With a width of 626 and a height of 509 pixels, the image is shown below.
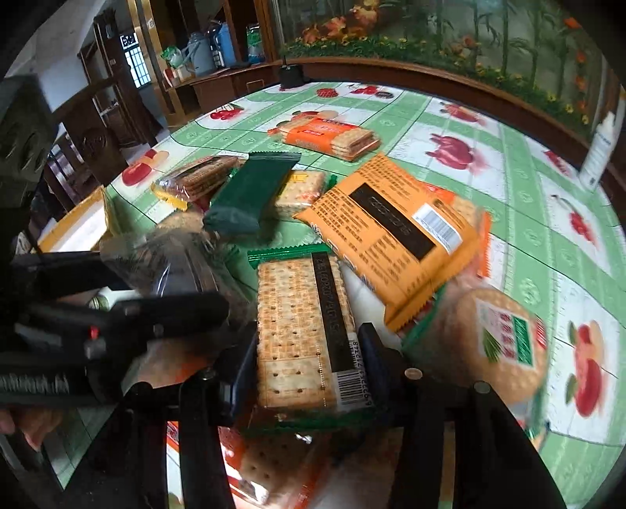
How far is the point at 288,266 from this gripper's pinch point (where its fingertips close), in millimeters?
38

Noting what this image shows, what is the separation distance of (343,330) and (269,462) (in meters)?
0.072

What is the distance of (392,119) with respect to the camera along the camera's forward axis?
287mm

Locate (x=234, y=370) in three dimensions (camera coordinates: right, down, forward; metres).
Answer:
(-0.027, 0.038, 0.077)

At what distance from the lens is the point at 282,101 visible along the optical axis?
0.377 meters

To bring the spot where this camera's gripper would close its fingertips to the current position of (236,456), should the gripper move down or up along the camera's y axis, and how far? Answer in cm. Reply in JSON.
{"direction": "down", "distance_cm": 5.2}

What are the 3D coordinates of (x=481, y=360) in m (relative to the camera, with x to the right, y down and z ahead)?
(0.076, 0.042, 0.081)

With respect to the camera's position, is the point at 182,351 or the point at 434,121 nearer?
the point at 182,351

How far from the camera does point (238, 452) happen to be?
0.270 feet

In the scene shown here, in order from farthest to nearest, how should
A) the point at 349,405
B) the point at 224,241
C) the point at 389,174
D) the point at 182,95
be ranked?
the point at 182,95
the point at 224,241
the point at 389,174
the point at 349,405

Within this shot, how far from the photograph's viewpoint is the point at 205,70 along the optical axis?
1.080 meters

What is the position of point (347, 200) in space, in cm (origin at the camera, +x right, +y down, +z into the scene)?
(2.2, -3.8, 14.0)

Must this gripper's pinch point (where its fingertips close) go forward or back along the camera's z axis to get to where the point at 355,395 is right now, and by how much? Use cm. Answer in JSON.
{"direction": "back", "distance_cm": 4.6}

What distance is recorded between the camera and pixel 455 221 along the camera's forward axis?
0.385ft

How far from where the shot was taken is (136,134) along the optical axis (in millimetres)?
2383

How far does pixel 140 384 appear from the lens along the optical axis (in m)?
0.063

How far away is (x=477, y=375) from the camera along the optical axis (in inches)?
3.10

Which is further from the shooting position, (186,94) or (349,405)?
(186,94)

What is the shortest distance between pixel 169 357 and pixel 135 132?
12.513 ft

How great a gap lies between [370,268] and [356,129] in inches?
7.22

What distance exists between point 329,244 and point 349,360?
67 mm

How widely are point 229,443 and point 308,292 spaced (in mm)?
86

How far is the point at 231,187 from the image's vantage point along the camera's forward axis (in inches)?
6.95

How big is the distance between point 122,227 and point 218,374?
0.254 m

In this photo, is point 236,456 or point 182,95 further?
point 182,95

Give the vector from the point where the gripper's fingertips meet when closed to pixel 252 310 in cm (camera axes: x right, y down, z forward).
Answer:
(-3.4, -1.0, 0.6)

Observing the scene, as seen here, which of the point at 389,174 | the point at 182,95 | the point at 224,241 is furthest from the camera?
the point at 182,95
